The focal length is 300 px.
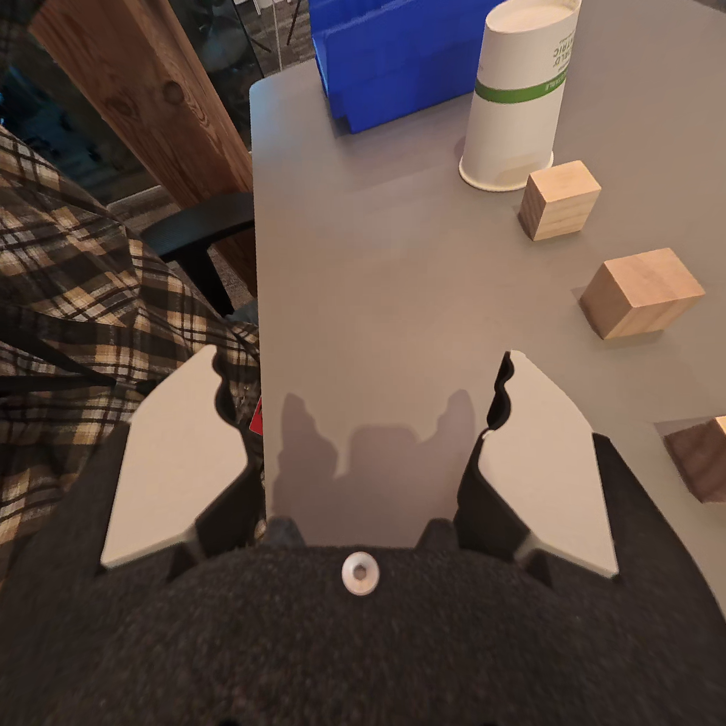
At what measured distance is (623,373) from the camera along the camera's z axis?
203 mm

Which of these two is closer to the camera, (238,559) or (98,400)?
(238,559)

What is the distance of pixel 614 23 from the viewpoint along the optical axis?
1.254 ft

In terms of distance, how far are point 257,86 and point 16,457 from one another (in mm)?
655

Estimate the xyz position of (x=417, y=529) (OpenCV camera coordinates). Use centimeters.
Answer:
(3.4, 10.4, 19.0)

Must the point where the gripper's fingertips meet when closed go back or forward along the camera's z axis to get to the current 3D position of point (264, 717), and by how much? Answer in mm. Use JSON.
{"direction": "back", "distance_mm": 107}

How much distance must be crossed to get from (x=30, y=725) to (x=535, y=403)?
11.2cm

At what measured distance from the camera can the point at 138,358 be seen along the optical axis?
0.932ft

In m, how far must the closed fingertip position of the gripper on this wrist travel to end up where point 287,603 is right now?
0.11

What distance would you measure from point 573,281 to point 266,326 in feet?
0.87

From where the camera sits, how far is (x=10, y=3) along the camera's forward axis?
22.7 cm

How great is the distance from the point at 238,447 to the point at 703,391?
0.874ft

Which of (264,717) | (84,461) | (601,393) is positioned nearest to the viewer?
(264,717)

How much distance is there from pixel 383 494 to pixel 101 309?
0.963 feet

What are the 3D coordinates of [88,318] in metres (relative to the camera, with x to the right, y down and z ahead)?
(-0.239, -0.039, 0.266)

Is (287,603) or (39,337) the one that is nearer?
(287,603)

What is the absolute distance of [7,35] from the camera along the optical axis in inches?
9.32

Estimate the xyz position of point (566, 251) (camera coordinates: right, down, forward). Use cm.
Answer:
(17.0, -9.3, 25.4)

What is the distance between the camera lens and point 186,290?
36.0 centimetres

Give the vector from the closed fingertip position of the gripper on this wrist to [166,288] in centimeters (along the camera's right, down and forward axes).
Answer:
(-21.8, -7.3, 19.3)

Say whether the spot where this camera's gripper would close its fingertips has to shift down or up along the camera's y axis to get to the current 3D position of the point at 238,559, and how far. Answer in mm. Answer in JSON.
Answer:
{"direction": "down", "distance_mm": 42}

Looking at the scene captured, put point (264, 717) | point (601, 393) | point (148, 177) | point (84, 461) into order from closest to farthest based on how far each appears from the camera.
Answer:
point (264, 717) → point (601, 393) → point (84, 461) → point (148, 177)

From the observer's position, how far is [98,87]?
0.54m

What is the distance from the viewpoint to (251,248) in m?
0.88

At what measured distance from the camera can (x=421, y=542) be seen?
0.06m

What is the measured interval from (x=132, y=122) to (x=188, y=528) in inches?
32.58
